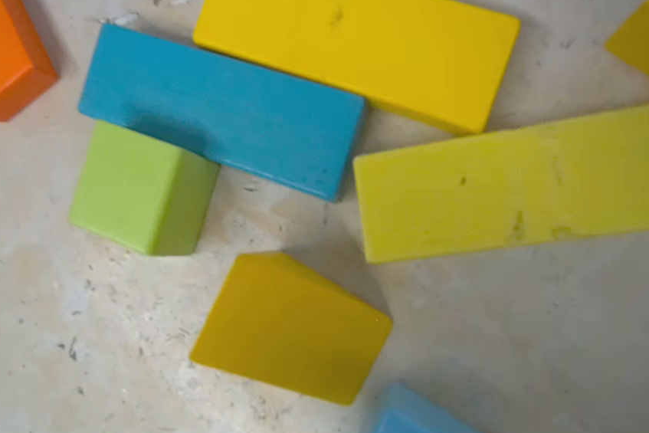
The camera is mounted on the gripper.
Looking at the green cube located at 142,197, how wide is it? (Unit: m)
Just about 0.038 meters.

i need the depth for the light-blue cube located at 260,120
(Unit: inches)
About 6.0 inches from the camera.

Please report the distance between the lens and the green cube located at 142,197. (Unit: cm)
Close to 14.3 centimeters.

